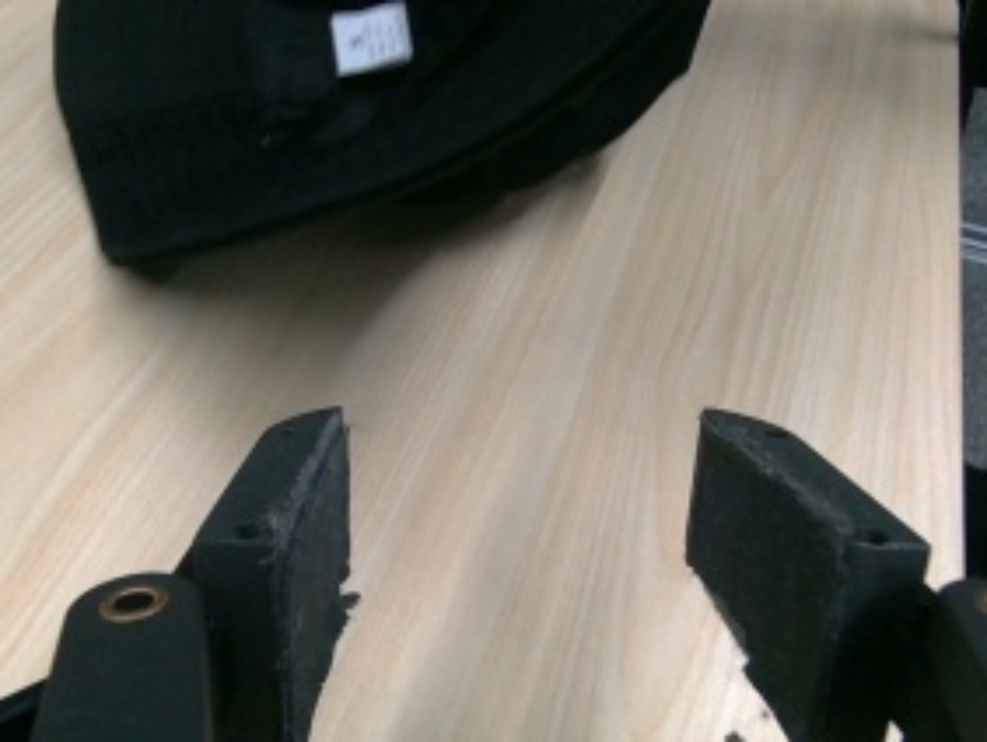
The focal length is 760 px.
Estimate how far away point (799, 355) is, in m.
0.233
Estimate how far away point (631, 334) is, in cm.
23.6
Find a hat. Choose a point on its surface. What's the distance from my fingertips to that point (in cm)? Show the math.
Where the fingertips would meet: at (520, 470), depth: about 11.4 cm
Hat: at (260, 113), depth: about 24.3 cm
Forward = object depth - fingertip depth = 24.3 - 11.4 = 12.9 cm
Right of the fingertips: about -7.2 cm
Down from the fingertips: about -10.6 cm
Straight-line distance = sqrt(forward^2 + right^2 + down^2) = sqrt(12.9^2 + (-7.2)^2 + (-10.6)^2) = 18.2 cm
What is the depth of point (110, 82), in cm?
26.4
